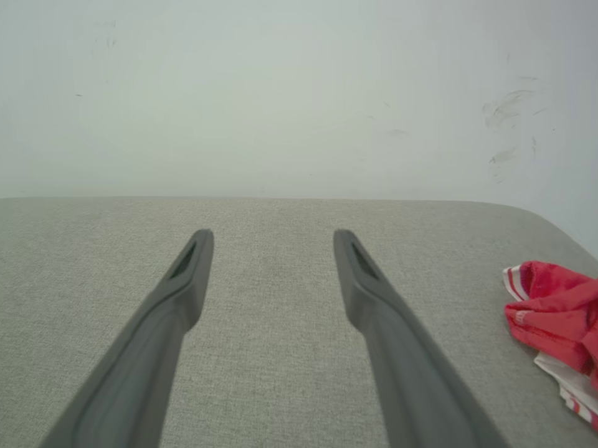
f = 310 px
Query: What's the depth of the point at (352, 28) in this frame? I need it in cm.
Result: About 52.3 centimeters
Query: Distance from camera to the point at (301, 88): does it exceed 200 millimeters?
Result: Yes
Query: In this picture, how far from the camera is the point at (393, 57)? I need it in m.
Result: About 0.542 meters
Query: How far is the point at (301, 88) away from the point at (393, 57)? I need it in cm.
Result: About 16.9 centimeters
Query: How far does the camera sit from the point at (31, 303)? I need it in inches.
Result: About 11.3 inches
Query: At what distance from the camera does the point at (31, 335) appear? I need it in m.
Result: About 0.254 meters
